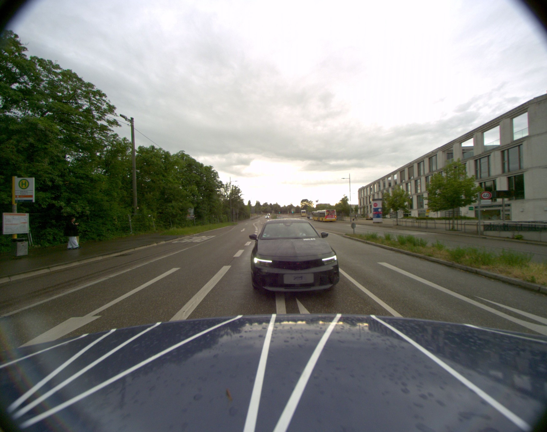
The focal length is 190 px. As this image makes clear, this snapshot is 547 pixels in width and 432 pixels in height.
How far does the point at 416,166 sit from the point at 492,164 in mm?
19736

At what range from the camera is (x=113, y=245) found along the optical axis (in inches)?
477

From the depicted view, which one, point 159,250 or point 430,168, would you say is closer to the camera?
point 159,250

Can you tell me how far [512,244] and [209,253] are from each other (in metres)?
17.2

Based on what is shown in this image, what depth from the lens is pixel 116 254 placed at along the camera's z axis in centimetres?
946

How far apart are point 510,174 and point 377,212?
56.0 ft

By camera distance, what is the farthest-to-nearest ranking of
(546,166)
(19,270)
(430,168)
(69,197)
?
(430,168) → (546,166) → (69,197) → (19,270)

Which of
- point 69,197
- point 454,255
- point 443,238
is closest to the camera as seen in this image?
point 454,255

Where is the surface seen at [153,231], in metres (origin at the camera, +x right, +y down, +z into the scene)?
(-12.79, 1.45, 20.33)

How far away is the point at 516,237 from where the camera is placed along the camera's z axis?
1194 cm

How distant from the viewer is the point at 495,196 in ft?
50.6

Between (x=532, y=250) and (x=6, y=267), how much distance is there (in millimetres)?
22415

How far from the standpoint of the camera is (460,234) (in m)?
15.8

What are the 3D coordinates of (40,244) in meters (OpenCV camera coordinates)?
(-13.05, 1.47, 10.72)

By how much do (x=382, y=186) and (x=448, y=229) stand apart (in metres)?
54.4

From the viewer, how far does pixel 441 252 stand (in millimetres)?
7464

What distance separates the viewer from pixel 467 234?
50.4 feet

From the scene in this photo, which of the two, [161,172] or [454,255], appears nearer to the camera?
[454,255]

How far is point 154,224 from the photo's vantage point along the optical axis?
21027mm

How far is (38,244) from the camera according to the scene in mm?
10880

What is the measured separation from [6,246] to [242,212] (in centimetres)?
6271

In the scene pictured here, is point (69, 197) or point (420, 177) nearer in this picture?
point (69, 197)

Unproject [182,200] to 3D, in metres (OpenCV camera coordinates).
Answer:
(-12.78, -2.38, 26.64)
